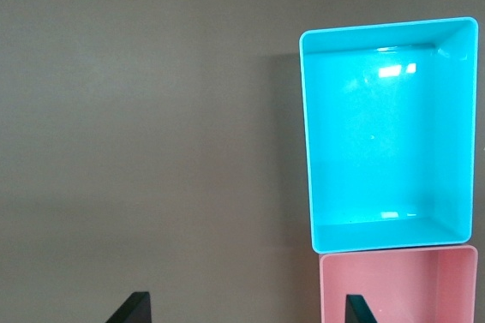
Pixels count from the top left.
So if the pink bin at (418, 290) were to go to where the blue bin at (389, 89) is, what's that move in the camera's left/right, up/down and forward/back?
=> 3.0 in left, 14.2 in up, 2.4 in back
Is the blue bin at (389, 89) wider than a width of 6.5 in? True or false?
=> true
